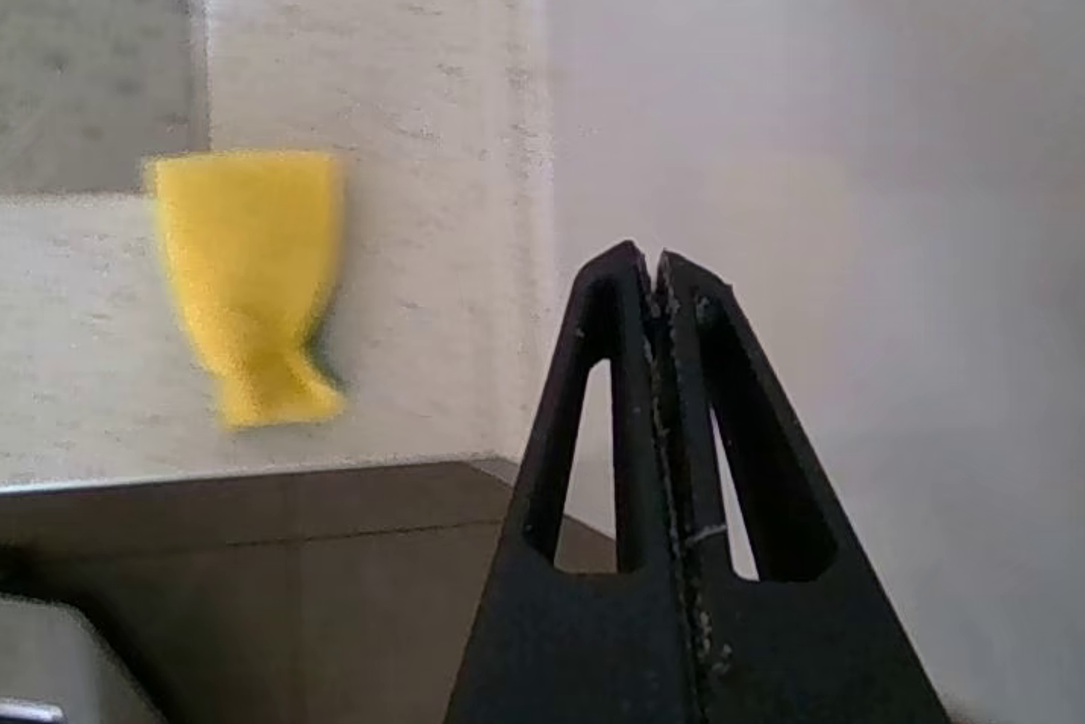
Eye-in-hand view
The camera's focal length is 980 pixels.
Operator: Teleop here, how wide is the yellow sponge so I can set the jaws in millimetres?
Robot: That'd be about 54 millimeters.
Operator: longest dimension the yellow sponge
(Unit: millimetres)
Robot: 98 millimeters, roughly.
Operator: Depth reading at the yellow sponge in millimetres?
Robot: I'd say 348 millimeters.
